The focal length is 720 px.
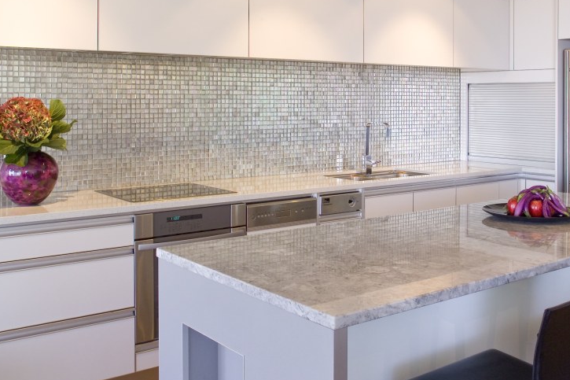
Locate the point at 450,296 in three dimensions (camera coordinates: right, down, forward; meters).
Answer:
(0.41, 0.26, 1.77)

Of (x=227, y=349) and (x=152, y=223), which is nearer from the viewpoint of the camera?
(x=227, y=349)

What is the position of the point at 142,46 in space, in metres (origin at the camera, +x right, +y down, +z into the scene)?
(-0.70, -0.71, 3.64)

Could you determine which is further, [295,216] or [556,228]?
[295,216]

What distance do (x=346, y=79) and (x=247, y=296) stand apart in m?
3.26

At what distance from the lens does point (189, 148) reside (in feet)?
13.9

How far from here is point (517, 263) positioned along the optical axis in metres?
2.04

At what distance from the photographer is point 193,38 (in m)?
3.78

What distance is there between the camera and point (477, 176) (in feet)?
15.8

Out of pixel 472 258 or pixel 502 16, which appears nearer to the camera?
pixel 472 258

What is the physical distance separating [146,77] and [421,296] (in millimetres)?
2719

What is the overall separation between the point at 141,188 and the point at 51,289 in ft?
2.99

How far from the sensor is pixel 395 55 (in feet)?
15.3

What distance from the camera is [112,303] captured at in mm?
3399

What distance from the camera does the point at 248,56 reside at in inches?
157

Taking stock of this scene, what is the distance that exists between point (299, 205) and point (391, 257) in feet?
5.84

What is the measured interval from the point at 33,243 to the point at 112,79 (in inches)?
44.9

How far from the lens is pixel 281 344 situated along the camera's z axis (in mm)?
1748

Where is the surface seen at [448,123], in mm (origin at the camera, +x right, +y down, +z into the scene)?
(1280, -523, 5573)

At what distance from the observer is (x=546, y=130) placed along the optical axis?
5.04m

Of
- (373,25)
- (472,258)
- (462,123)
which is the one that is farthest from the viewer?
(462,123)

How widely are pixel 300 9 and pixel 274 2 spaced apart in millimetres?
184

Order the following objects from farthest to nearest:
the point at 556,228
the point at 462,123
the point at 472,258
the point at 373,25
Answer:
the point at 462,123 → the point at 373,25 → the point at 556,228 → the point at 472,258
